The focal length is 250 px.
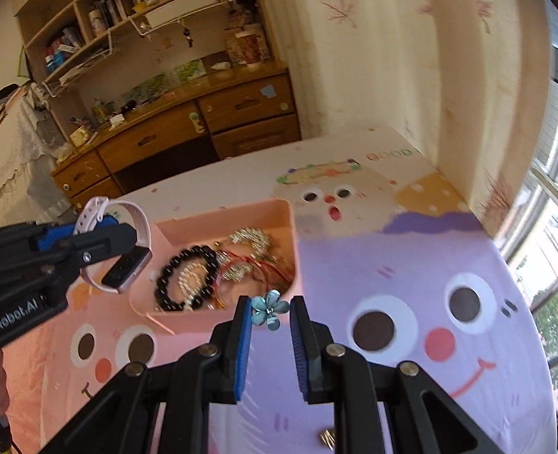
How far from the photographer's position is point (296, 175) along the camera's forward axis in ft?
1.23

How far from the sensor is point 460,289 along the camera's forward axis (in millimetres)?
195

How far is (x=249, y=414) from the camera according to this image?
0.535 feet

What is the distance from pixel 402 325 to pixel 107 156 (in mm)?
1134

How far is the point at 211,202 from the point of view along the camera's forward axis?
375 mm

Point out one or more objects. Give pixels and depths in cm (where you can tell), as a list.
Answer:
- cartoon mat (410, 267): 22.8 cm
- small blue flower ornament (268, 310): 12.7 cm
- black bead bracelet (185, 279)
- pink tray (225, 213): 28.2 cm

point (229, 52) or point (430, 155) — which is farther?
point (229, 52)

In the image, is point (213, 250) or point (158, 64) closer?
point (213, 250)

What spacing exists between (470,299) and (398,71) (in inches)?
14.53

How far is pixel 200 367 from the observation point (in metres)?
0.06

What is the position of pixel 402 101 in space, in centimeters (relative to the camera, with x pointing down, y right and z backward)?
(-22.3, 21.9, -35.2)

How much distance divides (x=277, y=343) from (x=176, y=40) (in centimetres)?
145.7

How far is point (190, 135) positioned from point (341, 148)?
68.0cm

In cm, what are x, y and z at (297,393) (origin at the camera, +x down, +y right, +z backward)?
(13.9, 1.7, -17.0)

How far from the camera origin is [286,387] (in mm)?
176

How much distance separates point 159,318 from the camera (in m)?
0.20

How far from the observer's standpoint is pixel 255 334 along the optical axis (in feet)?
0.71

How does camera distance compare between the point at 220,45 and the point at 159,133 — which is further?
the point at 220,45
